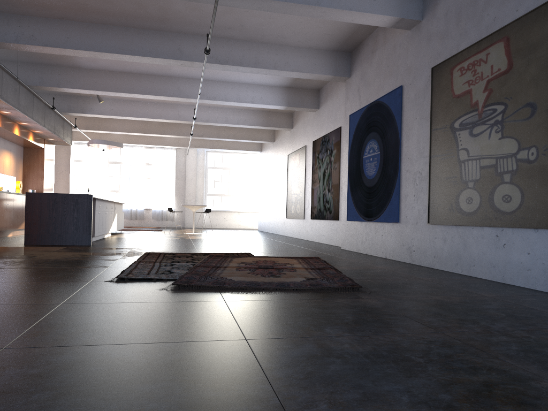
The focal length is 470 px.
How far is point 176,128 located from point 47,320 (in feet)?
49.8

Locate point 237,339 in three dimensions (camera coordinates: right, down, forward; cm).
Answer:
(-29, 63, 241)

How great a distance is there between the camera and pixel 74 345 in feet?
7.28

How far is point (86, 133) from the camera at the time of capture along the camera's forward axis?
1909 centimetres

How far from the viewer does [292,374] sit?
1.88m

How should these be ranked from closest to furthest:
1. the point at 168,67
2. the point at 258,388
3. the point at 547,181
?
the point at 258,388 < the point at 547,181 < the point at 168,67

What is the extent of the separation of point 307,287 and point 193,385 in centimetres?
244

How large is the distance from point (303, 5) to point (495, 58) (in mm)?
2635

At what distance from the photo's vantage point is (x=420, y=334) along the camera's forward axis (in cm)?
260

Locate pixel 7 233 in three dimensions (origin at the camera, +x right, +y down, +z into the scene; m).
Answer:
(-6.70, 0.41, 11.06)

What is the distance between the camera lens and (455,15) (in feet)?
19.4

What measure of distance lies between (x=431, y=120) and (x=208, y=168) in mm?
17923

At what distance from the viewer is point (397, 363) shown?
207 centimetres

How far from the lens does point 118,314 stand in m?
2.91

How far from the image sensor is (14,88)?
969 centimetres

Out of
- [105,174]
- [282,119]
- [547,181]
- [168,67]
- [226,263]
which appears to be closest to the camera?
[547,181]

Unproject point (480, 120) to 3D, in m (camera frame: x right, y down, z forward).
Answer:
(2.11, -1.08, 5.35)

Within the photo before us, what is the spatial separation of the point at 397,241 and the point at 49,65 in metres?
8.89

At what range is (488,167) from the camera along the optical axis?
17.0ft

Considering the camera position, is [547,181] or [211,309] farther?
[547,181]

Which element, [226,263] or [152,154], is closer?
[226,263]

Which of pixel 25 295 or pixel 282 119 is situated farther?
pixel 282 119

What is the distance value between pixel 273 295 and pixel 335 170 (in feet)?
24.5
